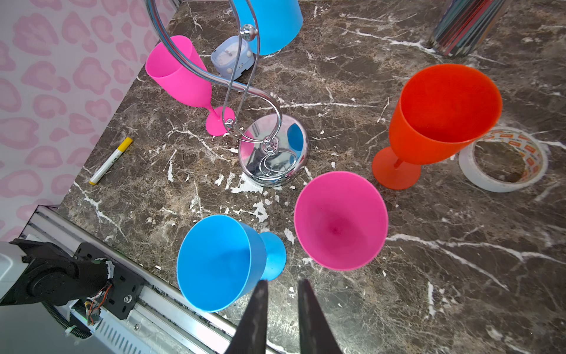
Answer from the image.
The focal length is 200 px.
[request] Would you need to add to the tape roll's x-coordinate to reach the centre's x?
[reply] No
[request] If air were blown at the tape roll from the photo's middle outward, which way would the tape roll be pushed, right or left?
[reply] Right
